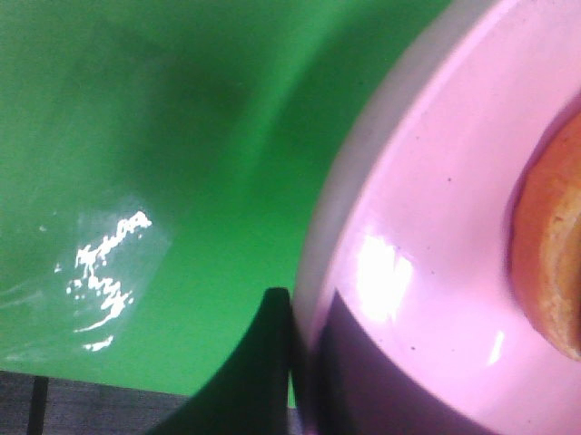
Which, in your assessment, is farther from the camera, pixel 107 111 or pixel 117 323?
pixel 117 323

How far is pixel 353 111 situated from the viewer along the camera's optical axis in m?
0.20

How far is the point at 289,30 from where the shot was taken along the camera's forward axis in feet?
0.56

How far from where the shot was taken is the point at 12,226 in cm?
15.0

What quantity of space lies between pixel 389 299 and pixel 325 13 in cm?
11.2

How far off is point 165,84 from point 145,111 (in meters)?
0.01

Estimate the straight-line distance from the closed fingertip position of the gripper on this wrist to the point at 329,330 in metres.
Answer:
0.03

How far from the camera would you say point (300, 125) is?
0.612ft

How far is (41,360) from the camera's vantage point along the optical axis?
0.17m

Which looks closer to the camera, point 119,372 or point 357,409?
point 357,409

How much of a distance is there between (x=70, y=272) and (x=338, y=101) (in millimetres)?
123

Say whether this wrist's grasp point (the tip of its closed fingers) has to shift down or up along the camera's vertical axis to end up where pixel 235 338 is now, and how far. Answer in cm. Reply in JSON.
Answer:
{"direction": "down", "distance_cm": 3.2}

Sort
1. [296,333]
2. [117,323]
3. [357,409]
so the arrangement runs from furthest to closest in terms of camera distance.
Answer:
[117,323] → [296,333] → [357,409]

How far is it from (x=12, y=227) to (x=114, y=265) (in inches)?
1.41

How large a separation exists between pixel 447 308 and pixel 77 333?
133mm

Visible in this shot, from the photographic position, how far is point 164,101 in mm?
159

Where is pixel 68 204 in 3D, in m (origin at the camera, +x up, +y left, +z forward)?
(-0.001, 0.076, 0.156)

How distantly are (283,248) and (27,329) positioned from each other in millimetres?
102

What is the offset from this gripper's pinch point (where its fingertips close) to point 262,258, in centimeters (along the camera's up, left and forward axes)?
(0.6, 1.3, 8.1)

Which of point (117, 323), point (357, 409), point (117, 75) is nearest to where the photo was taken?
point (357, 409)

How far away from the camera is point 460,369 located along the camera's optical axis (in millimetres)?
139

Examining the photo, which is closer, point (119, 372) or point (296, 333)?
point (296, 333)

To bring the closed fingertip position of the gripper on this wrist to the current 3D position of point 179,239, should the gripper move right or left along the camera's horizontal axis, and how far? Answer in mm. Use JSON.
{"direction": "left", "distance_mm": 44}

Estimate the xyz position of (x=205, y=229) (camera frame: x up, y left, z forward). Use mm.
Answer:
(-11, 35, 183)

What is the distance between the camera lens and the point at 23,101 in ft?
0.46

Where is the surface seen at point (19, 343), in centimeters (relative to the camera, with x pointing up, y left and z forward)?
(-5.1, 9.7, 16.4)

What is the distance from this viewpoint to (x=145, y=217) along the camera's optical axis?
0.557 ft
